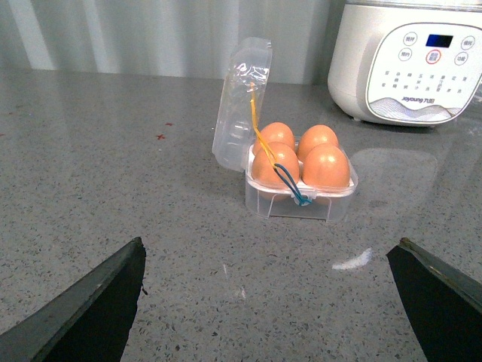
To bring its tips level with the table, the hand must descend ninety-eight millimetres.
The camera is one hundred seventy millimetres above the table.
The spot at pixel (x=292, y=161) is fifty-two millimetres above the table.
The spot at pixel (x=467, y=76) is ninety-two millimetres above the table.
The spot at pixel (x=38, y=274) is zero millimetres above the table.
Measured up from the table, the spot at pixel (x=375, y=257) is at zero millimetres.
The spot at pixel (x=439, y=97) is sixty-three millimetres above the table.
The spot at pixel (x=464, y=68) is one hundred one millimetres above the table.
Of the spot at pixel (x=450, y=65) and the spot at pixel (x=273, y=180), the spot at pixel (x=273, y=180) is lower.
